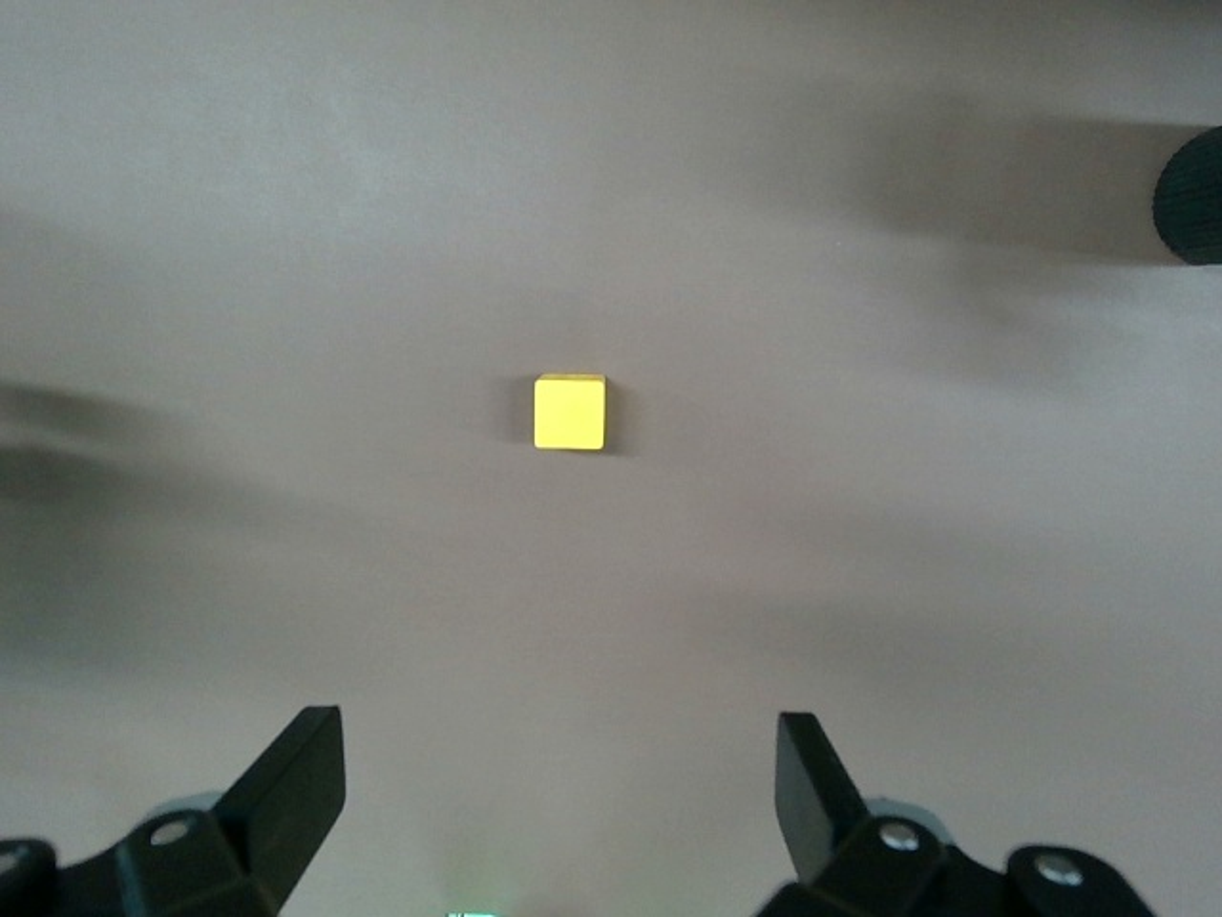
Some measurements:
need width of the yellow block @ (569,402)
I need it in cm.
4.9 centimetres.
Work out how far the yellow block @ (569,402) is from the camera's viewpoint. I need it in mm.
528 millimetres.
